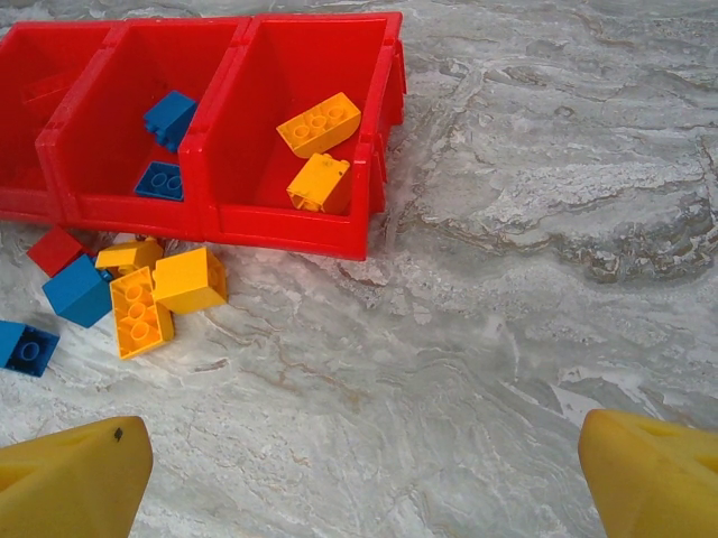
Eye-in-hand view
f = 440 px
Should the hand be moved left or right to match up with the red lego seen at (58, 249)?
Left.
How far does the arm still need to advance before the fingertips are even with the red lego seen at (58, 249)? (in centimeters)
23.8 centimeters.
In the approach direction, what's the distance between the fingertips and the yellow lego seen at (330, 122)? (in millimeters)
301 millimeters.
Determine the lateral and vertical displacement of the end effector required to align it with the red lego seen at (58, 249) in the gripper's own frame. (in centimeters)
23.1 centimeters left, then 5.6 centimeters down.
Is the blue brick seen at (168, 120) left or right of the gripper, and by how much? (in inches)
6.4 inches left.
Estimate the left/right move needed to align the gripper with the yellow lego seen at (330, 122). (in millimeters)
24 millimeters left.
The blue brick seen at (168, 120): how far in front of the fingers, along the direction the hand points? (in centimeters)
32.1 centimeters.
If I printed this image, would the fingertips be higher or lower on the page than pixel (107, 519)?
Higher.
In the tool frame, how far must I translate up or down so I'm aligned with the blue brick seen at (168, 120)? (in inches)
1.1 inches up.
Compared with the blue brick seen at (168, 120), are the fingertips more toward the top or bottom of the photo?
Bottom.
